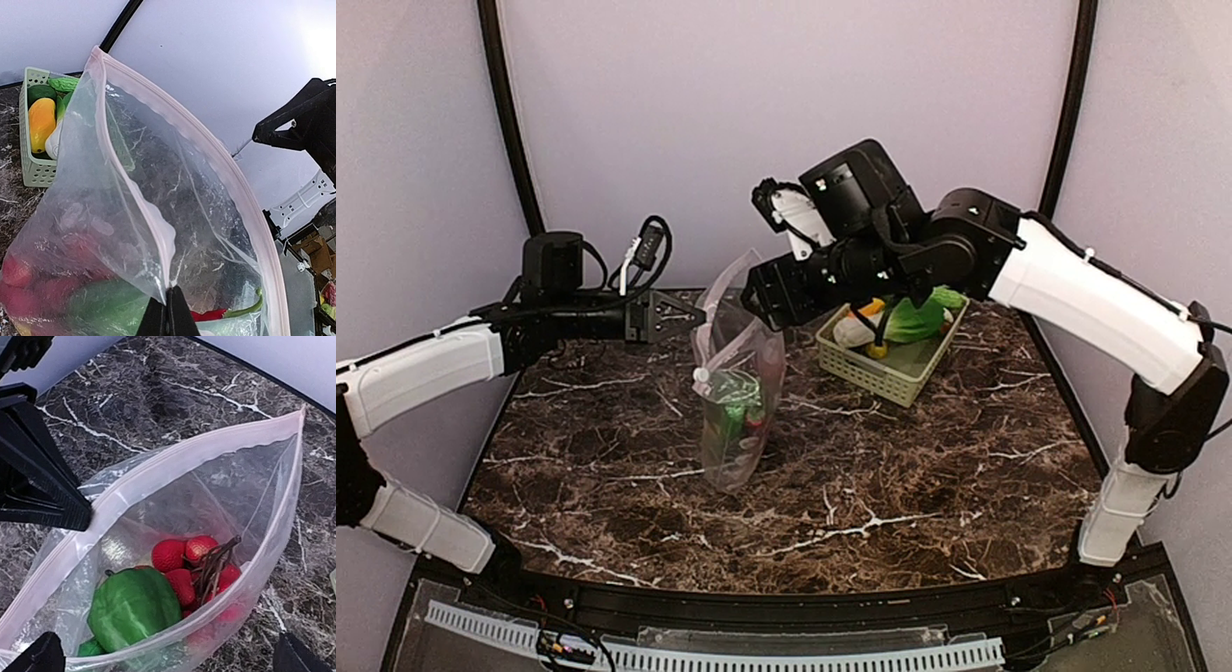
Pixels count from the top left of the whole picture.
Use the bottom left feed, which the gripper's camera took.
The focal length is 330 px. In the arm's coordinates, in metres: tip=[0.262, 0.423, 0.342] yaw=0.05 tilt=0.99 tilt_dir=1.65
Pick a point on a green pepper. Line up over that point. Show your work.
Green pepper: pixel (132, 606)
Where the gripper would land: (184, 660)
Offset right in the image ≈ -0.036 m
Offset up in the image ≈ 0.040 m
Image right, in the arm's axes = (cos(yaw), sin(yaw)) = (cos(0.05), sin(0.05)) = (0.999, 0.050)
Image up, in the arm's axes = (-sin(yaw), cos(yaw)) = (-0.050, 0.999)
Move = offset right × image right + offset up × image up = -0.036 × (0.999, 0.050) + 0.040 × (-0.050, 0.999) = (-0.038, 0.038) m
Target = tip + move = (0.262, 0.423) + (-0.038, 0.038) = (0.224, 0.461) m
Length of the move = √((-0.038)² + 0.038²) = 0.054 m
Lined up to begin with (within 0.02 m)? 0.054 ≥ 0.02, so no
